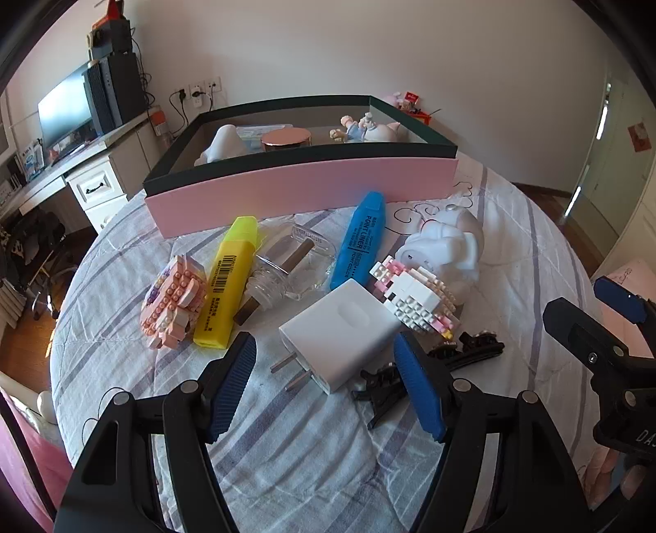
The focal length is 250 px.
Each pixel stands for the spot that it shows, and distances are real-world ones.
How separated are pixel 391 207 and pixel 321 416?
17.8 centimetres

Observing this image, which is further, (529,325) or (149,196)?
(149,196)

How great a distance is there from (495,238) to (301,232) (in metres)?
0.17

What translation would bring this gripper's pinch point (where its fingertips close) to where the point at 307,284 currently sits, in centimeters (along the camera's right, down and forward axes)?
(-0.9, -2.6, 2.5)

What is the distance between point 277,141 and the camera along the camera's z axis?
190mm

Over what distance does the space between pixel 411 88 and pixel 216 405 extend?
1.58 metres

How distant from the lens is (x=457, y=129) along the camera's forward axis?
130.0cm

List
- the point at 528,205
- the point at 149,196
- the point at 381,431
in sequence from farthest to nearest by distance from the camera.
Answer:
the point at 528,205 > the point at 149,196 > the point at 381,431

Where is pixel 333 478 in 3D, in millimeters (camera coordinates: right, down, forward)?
(5, 93, 84)

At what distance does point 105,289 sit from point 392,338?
21.9 cm

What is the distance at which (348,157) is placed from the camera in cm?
18.3

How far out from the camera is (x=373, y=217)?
0.19m

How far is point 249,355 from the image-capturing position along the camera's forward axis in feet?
0.34

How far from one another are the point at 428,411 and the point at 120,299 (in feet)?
0.68

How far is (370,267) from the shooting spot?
158mm

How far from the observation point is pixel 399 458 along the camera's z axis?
0.09 m

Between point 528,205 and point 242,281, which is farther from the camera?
point 528,205

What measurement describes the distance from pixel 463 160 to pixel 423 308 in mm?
299

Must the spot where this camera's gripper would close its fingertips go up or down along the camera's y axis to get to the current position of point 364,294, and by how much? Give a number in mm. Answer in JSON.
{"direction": "up", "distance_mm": 22}

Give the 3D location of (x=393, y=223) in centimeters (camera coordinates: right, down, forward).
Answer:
(5.8, -3.8, 19.9)

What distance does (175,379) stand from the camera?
0.11m

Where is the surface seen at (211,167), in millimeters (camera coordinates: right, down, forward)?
(-83, -77, 165)

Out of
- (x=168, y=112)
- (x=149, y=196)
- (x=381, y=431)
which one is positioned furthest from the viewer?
(x=168, y=112)

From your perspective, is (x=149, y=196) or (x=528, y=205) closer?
(x=149, y=196)

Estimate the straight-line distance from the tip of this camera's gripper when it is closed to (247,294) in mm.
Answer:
52

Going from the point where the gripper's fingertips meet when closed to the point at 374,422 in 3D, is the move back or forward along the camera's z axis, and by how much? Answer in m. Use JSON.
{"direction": "back", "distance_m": 0.030}

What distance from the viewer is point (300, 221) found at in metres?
0.20
